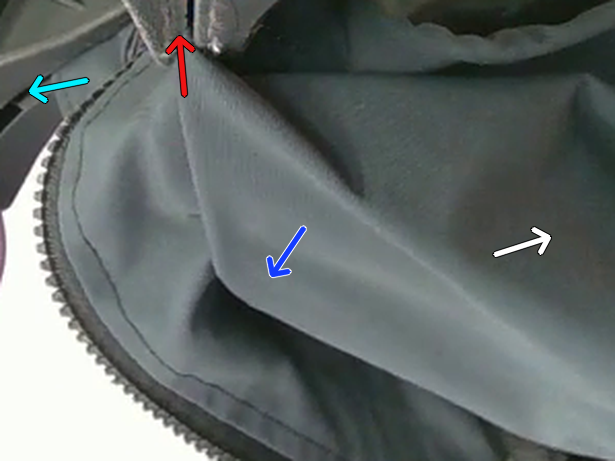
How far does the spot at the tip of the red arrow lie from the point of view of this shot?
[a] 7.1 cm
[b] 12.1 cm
[b] 12.1 cm
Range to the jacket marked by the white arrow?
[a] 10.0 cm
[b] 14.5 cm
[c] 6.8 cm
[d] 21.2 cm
[b] 14.5 cm
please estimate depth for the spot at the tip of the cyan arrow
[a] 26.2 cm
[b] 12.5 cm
[a] 26.2 cm
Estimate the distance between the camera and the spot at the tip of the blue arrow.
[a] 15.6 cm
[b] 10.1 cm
[a] 15.6 cm
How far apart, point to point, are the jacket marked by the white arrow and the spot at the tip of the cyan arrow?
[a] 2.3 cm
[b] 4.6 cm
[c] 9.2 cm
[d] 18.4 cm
[d] 18.4 cm
